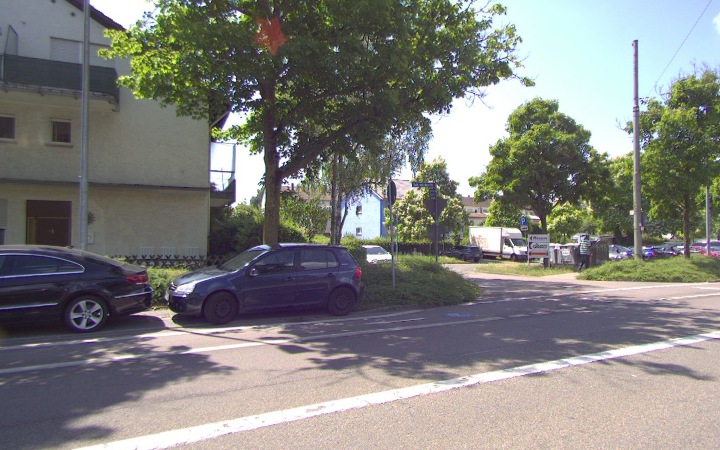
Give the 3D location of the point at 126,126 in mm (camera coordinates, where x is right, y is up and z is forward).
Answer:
(-8450, 3412, 17163)

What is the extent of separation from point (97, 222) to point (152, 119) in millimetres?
4048

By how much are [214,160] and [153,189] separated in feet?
9.28

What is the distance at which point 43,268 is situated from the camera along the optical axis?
7.84 meters

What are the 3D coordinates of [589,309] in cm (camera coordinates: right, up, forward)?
(484, -172, 982)

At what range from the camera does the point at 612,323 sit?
25.8 feet

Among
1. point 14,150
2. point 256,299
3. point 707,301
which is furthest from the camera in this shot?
point 14,150

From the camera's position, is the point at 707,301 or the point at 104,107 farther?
the point at 104,107

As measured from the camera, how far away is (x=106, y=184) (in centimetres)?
1624

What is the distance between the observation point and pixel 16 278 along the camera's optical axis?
7.48 metres

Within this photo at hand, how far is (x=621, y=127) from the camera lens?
81.8 feet

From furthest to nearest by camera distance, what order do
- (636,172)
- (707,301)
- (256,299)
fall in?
(636,172)
(707,301)
(256,299)

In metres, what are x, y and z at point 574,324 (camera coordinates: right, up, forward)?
(3.64, -1.61, 7.88)

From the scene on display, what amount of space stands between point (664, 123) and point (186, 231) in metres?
22.1

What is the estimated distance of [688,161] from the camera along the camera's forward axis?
75.7 ft

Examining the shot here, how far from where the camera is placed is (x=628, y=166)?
901 inches

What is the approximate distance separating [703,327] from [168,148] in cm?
1680

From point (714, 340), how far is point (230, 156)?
17030 millimetres

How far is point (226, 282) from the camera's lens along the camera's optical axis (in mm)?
9000

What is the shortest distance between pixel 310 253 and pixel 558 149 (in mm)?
19174

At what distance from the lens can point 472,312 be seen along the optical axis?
31.6 ft

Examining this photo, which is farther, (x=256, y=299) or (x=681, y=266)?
(x=681, y=266)

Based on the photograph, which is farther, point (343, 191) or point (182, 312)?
point (343, 191)
